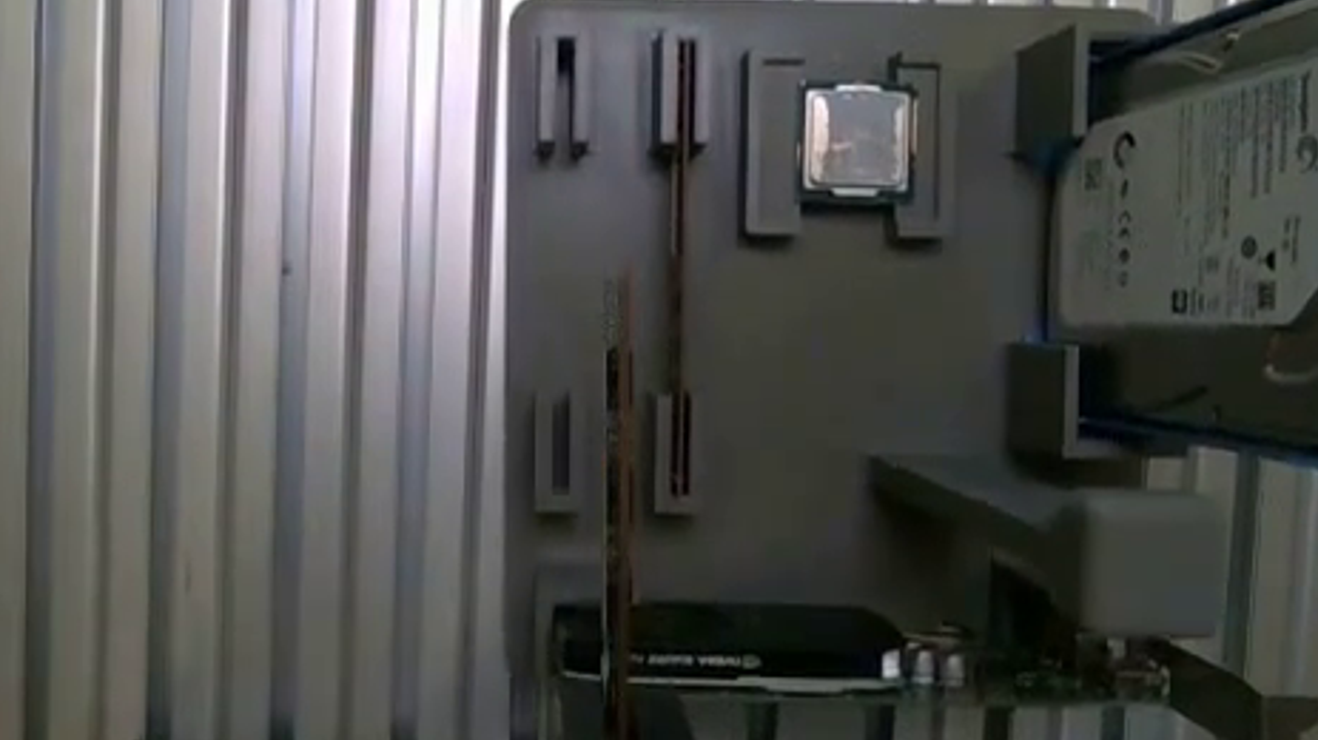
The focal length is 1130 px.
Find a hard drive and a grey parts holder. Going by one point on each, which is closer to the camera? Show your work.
Hard drive: pixel (1231, 234), depth ≈ 26.9 cm
Grey parts holder: pixel (792, 385), depth ≈ 35.6 cm
Depths: 26.9 < 35.6
Answer: hard drive
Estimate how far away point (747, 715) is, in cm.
36.9
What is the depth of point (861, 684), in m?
0.289
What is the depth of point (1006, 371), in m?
0.358
